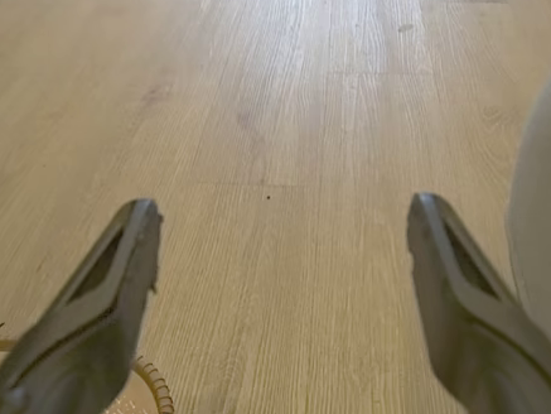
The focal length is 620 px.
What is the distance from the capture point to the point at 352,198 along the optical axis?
0.839m

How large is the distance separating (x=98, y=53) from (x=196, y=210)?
50.1 cm

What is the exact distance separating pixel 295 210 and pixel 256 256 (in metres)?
0.095

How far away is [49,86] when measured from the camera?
108.9 centimetres

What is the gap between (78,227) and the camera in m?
0.817

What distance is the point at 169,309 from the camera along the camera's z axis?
0.718 meters

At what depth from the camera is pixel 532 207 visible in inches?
20.68

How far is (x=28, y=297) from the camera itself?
2.421 ft

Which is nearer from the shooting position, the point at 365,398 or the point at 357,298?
the point at 365,398

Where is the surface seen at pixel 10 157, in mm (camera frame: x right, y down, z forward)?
(-393, -73, 936)

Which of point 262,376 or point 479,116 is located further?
point 479,116

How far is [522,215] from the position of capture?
1.823 feet

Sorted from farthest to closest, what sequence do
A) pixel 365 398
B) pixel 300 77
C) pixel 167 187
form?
pixel 300 77, pixel 167 187, pixel 365 398

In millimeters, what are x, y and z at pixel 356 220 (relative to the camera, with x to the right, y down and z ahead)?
(102, 17, 808)

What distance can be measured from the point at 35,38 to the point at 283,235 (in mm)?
757

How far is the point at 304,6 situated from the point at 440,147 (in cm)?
53.1

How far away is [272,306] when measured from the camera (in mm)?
715

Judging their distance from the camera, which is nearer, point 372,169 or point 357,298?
point 357,298

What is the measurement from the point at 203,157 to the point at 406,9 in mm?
602

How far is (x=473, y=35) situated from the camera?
1.163m

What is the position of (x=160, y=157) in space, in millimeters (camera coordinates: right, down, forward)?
(-167, -72, 921)

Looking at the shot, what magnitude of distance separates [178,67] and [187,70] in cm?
2.0

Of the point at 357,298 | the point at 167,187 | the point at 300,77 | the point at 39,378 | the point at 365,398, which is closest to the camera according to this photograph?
the point at 39,378
